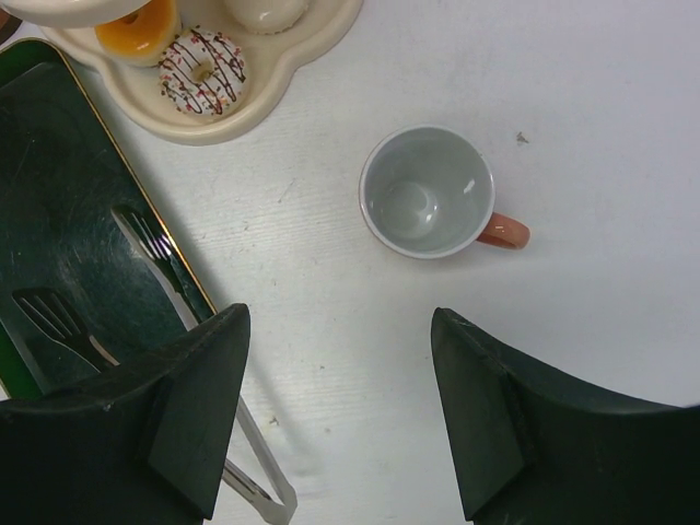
<question>If the frame stays fixed, which way must the picture move to put the sprinkled donut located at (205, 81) in the centre, right or left?</question>
<answer>Right</answer>
<question>If I nudge the sprinkled donut horizontally to increase its separation from the gripper, does it move right or left?</question>
<answer>Left</answer>
